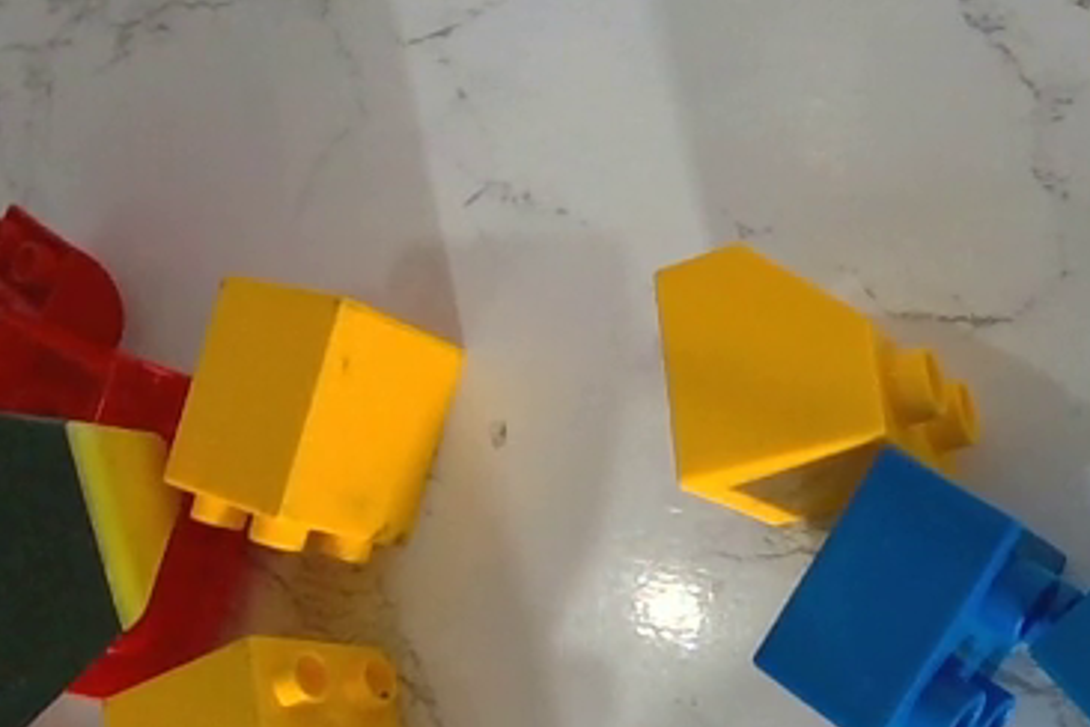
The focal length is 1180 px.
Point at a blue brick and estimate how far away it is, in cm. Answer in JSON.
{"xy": [912, 600], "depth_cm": 13.6}
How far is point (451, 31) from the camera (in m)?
0.23
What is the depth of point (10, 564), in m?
0.17
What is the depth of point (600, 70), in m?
0.21
